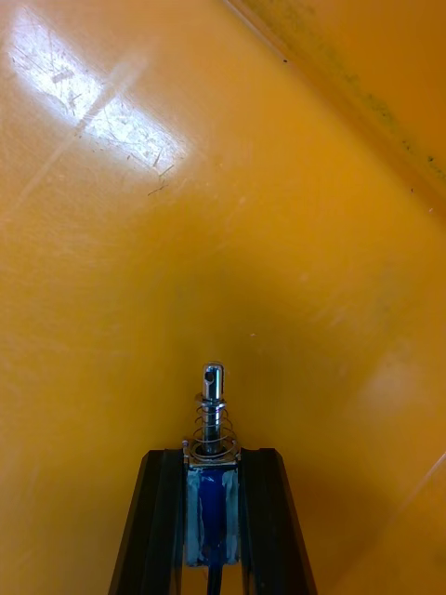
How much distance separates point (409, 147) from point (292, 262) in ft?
0.15

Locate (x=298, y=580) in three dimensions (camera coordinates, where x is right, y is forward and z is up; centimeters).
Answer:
(1.5, 6.2, -5.1)

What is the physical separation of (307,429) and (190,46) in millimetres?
114

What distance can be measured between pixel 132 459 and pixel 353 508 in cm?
7.4

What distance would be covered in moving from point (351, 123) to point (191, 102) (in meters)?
0.04

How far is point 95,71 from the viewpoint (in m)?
0.09

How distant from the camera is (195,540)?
0.09 m

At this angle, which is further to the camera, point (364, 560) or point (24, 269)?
point (364, 560)

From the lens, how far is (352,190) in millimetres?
105

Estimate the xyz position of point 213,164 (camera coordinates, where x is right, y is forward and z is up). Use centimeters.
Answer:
(0.0, 9.9, 3.4)

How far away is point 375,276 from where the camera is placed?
11.0cm

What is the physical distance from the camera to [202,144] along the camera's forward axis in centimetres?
9.8

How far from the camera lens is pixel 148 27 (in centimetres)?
9.3

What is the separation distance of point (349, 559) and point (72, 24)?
0.583 feet

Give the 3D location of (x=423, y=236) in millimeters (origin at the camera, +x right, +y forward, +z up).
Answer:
(64, 110, 16)

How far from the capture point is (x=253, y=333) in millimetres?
106

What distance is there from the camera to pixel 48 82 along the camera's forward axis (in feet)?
0.30

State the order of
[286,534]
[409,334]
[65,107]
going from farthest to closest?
[409,334], [65,107], [286,534]

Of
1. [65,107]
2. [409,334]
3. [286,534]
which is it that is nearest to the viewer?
[286,534]

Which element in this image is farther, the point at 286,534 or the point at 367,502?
the point at 367,502

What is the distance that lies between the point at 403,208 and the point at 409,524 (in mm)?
101

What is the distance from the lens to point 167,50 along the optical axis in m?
0.09

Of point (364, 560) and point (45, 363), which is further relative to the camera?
point (364, 560)
